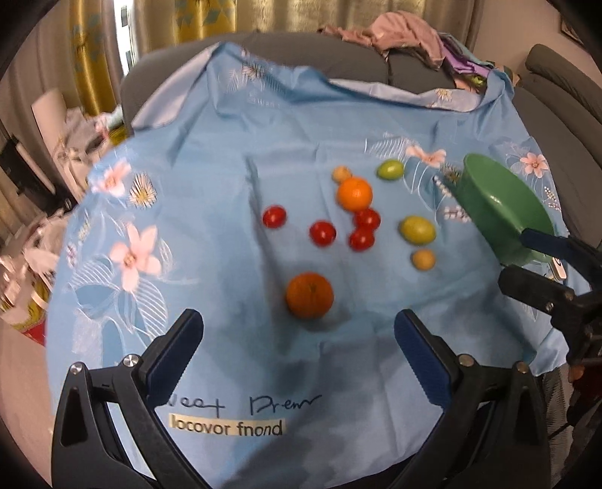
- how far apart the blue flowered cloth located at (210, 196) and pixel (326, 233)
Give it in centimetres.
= 15.1
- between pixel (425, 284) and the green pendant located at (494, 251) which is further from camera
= not in the image
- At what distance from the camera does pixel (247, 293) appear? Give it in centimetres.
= 21.3
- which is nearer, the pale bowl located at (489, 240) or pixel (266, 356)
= can't see any pale bowl
